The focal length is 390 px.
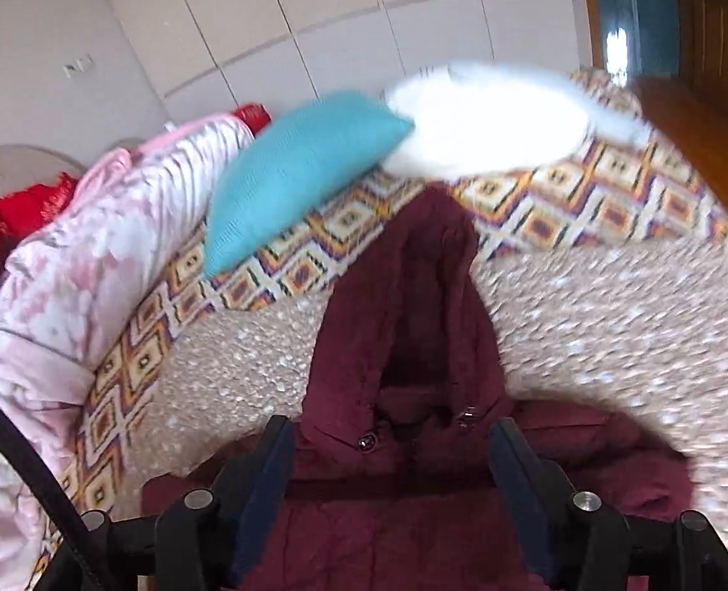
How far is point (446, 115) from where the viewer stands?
568 millimetres

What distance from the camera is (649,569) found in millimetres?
52

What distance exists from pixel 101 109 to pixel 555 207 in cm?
189.4

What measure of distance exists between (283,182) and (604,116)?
1.861 feet

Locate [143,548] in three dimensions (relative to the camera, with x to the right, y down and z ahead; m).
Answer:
(-0.049, 0.053, 0.061)

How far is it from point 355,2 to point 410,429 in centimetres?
172.4

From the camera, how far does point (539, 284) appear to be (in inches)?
16.81

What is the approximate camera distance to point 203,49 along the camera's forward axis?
151.2 centimetres

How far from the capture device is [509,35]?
136.9 cm

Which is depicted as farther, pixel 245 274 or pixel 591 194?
pixel 245 274

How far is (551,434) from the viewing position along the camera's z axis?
283 mm

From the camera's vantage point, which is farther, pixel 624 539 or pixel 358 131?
pixel 358 131

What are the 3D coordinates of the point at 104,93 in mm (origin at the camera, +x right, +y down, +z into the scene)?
(-1247, -981, 1363)

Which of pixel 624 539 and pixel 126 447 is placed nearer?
pixel 624 539

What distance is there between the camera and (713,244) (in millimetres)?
366

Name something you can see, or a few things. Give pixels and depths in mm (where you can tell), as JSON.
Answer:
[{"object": "coat", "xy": [397, 549]}, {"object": "cushion", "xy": [303, 170], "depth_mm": 605}, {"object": "bed", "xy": [618, 342], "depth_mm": 341}, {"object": "pillow", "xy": [493, 119], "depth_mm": 553}]

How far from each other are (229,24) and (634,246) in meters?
1.857

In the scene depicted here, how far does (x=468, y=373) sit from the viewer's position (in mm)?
328
